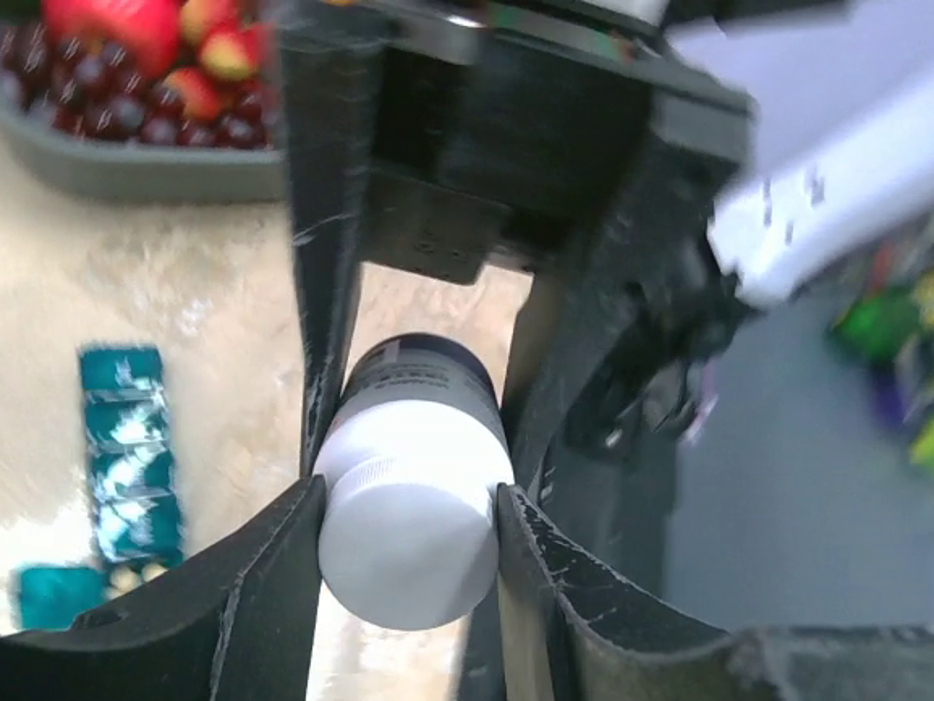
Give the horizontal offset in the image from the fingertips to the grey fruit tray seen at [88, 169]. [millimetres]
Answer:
Left by 191 millimetres.
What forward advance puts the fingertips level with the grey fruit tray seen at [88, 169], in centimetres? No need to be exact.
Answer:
25 centimetres.
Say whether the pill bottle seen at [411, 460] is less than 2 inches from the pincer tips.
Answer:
Yes.
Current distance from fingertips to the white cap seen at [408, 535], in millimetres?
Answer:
18 millimetres.
